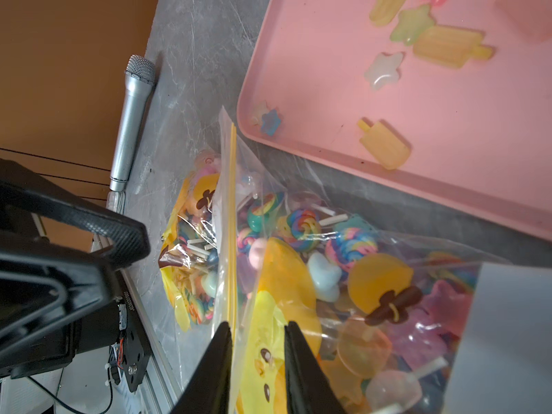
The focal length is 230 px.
(1) How much approach distance remains between the fingertips and the silver microphone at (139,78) (millimetres)? Reply in plain English.
Solution: Along the gripper's pointing direction, the silver microphone lies ahead of the fingertips by 373 millimetres.
(2) What would it take, sideways and vertically, for the arm to point at the silver microphone (millimetres)? Reply in plain English.
Solution: Aiming the tool tip at the silver microphone without moving forward requires 203 millimetres left and 87 millimetres up.
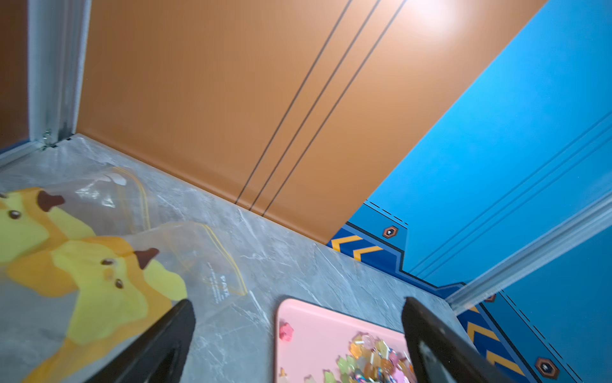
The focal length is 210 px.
(3) How much approach distance remains between the fingertips and the ziploc bag at (100,204) (millimetres)? Reply in plain English.
Solution: Along the gripper's pointing direction, the ziploc bag at (100,204) lies ahead of the fingertips by 206 millimetres.
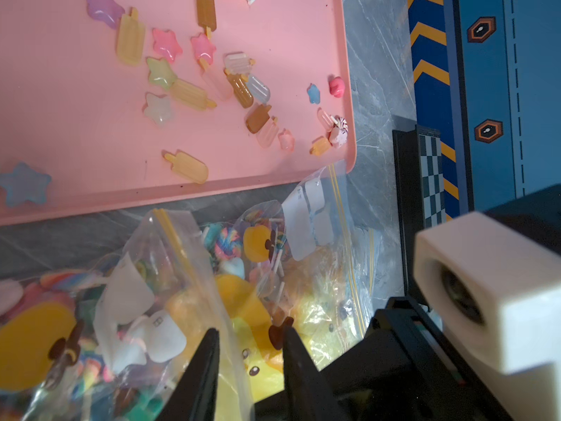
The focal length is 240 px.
(4) How much approach distance remains between the fingertips and the pink tray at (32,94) (millimetres)? Reply in plain English.
Solution: Along the gripper's pointing direction, the pink tray lies ahead of the fingertips by 76 millimetres.
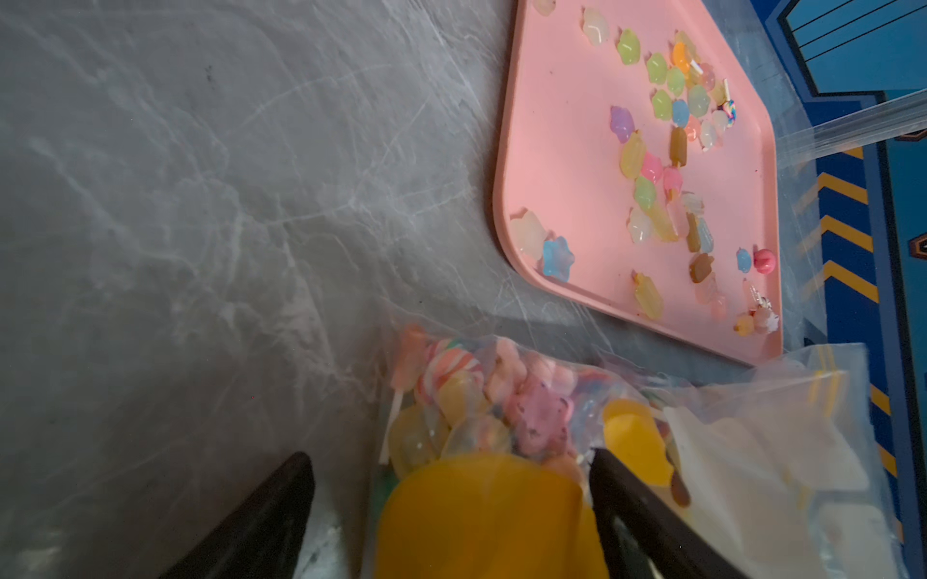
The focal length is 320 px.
(5) How much approach distance remains between the fingertips and the pink tray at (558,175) (millimetres)? Reply in plain English.
Solution: Along the gripper's pointing direction, the pink tray lies ahead of the fingertips by 111 millimetres.
